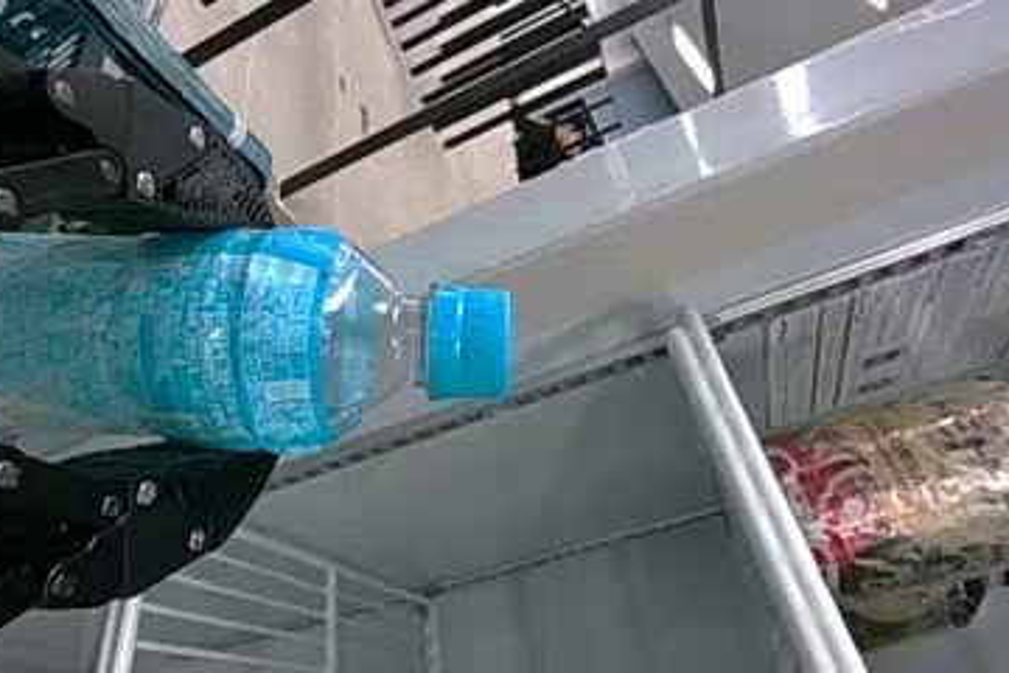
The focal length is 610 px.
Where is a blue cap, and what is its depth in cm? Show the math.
Location: (469, 340)
Edge pixels: (427, 342), (511, 342)
Span in the image = 511 − 427 = 84 px
Real span ≈ 2.3 cm
Distance = focal length × real span ÷ span in the image = 610 × 2.3 ÷ 84 = 16.7 cm
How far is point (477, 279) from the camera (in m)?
0.24
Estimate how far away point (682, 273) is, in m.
0.25
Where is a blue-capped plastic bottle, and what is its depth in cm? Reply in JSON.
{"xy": [228, 340], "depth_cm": 14.0}
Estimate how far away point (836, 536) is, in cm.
20.6
